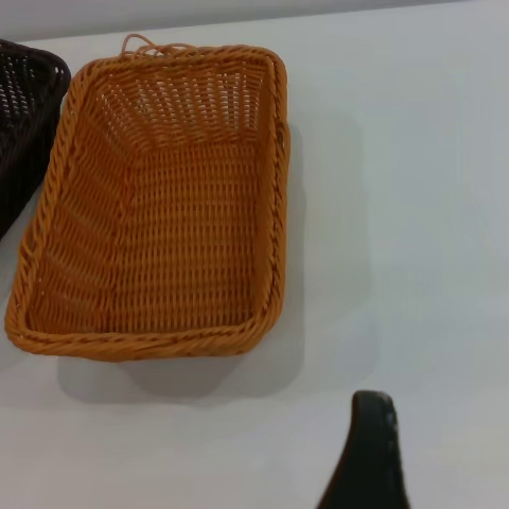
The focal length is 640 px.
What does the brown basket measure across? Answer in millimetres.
Around 203 mm
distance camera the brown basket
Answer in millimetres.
Around 608 mm
